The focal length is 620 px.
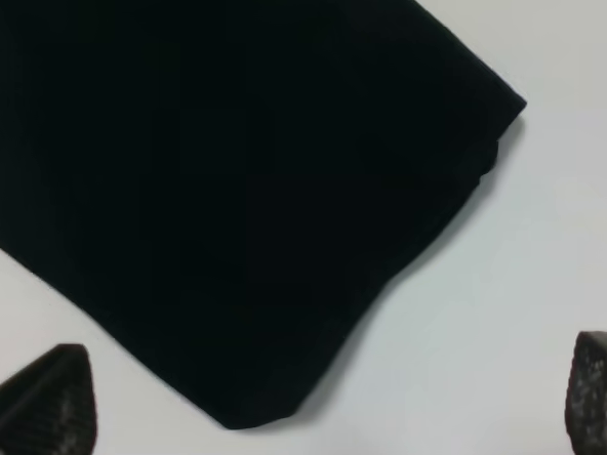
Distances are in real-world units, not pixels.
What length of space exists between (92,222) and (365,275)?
13.3 centimetres

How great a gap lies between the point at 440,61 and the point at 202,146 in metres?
0.125

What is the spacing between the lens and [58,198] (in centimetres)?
29.8

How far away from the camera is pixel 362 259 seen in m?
0.306

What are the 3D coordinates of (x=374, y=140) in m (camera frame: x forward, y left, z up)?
(0.307, -0.035, 0.043)

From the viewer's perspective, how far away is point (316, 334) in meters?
0.308

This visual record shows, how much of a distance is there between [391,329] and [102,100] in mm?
185

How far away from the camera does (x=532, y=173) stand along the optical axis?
13.36 inches

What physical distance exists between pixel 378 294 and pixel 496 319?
0.068 meters

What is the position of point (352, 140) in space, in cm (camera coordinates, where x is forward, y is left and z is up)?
(30.7, -2.4, 4.3)

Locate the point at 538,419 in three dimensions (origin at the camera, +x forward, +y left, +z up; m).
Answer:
(0.346, -0.130, -0.106)

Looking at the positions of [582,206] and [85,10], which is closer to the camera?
[85,10]

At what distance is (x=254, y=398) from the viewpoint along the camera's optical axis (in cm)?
31.1

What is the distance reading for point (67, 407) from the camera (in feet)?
0.380

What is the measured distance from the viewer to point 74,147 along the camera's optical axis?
296mm

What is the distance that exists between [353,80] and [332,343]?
0.131 meters

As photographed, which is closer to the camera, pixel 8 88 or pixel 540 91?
pixel 8 88

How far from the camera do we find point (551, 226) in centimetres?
34.2

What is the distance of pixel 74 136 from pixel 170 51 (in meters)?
0.060

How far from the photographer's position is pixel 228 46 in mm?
298

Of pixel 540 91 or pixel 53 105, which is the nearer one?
pixel 53 105
